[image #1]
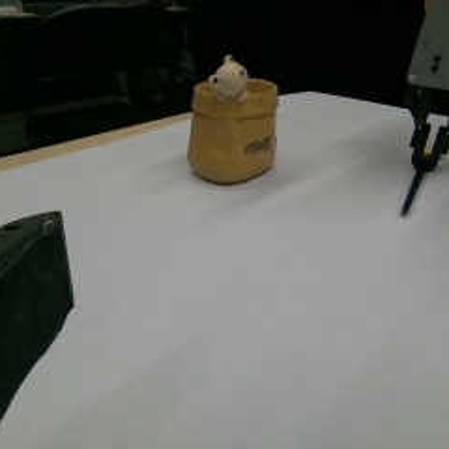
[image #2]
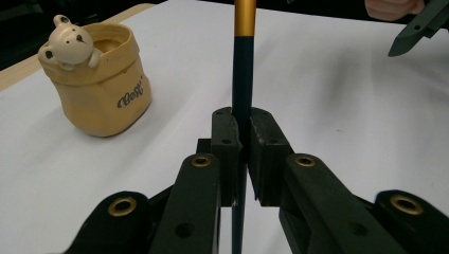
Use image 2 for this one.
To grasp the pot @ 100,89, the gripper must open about 7 cm.
